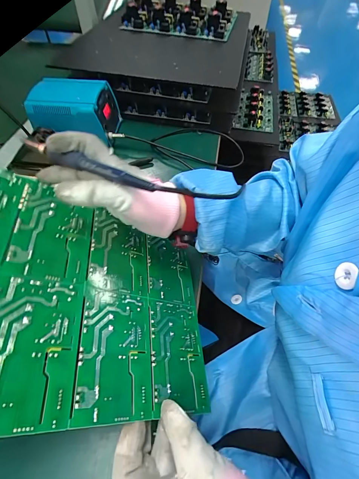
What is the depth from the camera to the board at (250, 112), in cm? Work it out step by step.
Opposite edges: (254, 86), (254, 131)
True size parallel to the image plane ≈ 18.2 cm
Size in pixels = 131 - 86 = 45 px
Focal length ≈ 260 px
Depth = focal length · true size / size in pixels = 260 · 18.2 / 45 = 105.2 cm
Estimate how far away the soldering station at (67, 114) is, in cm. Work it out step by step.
Opposite edges: (25, 99), (122, 119)
True size parallel to the image plane ≈ 20.2 cm
Size in pixels = √((122 - 25)² + (119 - 99)²) = 99 px
Depth = focal length · true size / size in pixels = 260 · 20.2 / 99 = 53.1 cm
